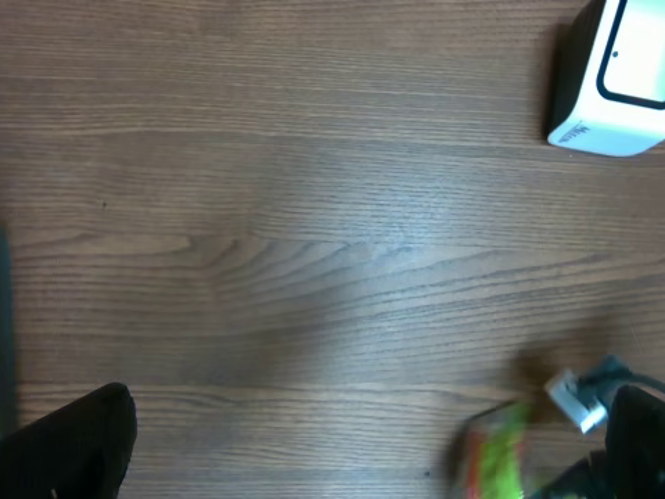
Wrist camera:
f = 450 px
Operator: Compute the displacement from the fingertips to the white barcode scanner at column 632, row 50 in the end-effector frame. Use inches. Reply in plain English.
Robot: Move 8.0 inches right, 2.4 inches up and 11.9 inches forward.
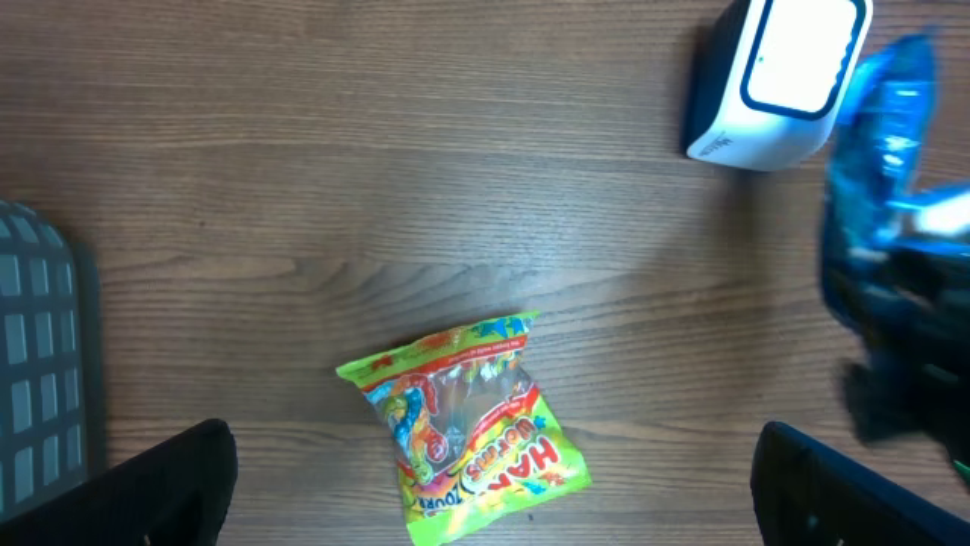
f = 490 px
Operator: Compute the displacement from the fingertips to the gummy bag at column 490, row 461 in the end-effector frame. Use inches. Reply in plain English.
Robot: Move 0.1 inches right, 8.1 inches down and 7.4 inches forward.
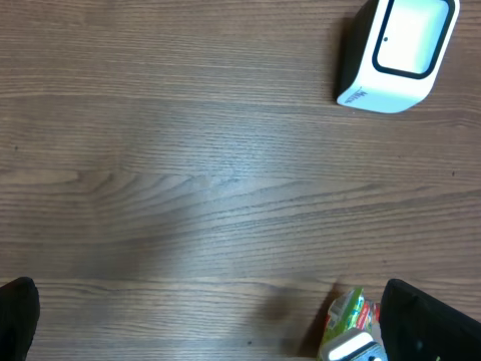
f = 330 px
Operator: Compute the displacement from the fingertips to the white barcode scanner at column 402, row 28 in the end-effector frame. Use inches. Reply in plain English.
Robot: Move 8.1 inches right, 2.7 inches up and 11.9 inches forward.
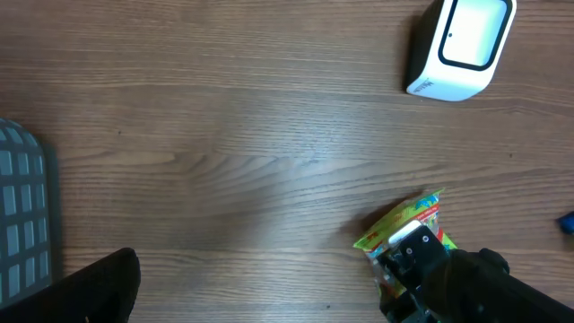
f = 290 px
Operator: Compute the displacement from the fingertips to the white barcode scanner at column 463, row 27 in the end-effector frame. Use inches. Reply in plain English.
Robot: Move 8.0 inches right, 2.6 inches up and 11.9 inches forward.
